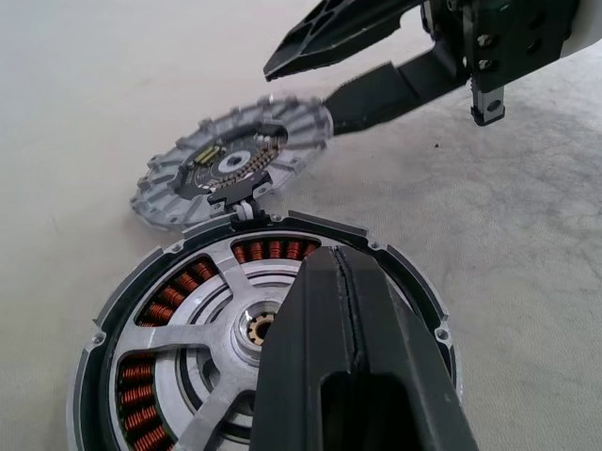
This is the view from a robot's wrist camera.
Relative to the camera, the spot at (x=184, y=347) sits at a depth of 0.111 m.
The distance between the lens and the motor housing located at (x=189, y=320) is 0.115 m.
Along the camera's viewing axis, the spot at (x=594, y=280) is 0.133 m out.
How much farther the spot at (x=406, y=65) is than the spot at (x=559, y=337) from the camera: 0.043 m.
